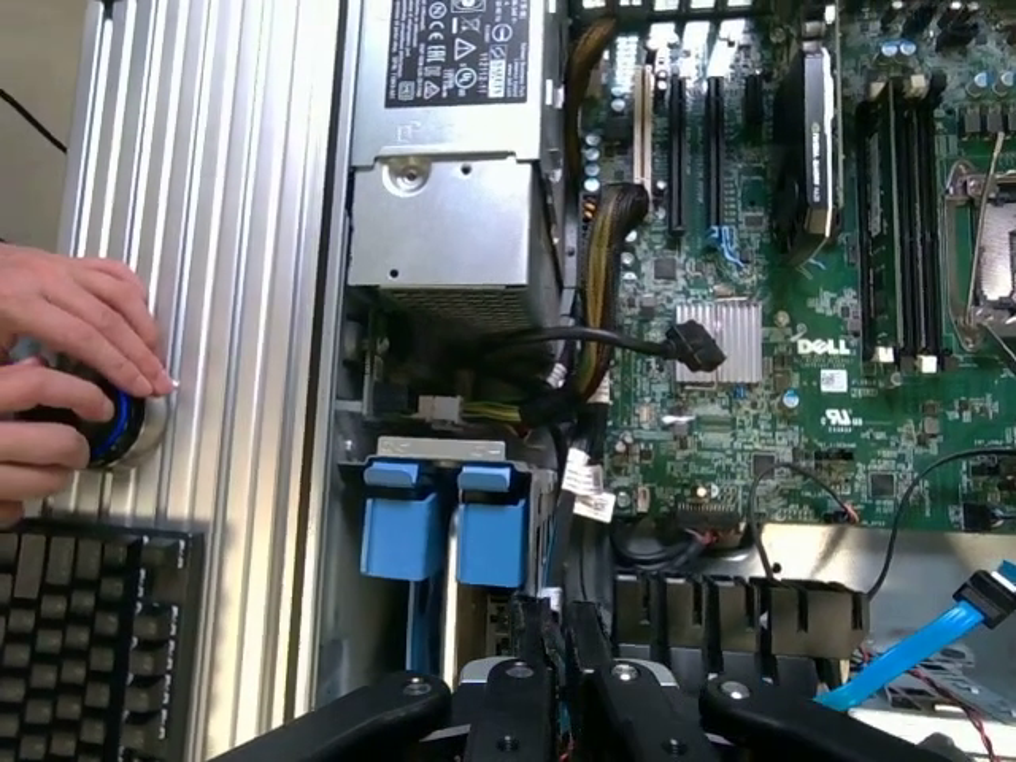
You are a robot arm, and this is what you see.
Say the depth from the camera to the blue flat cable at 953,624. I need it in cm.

20.4 cm.

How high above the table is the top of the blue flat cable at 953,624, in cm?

14.0 cm.

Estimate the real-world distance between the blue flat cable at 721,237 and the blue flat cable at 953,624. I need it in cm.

20.8 cm.

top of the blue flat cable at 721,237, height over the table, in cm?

3.4 cm.

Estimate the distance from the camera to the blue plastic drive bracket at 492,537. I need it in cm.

20.8 cm.

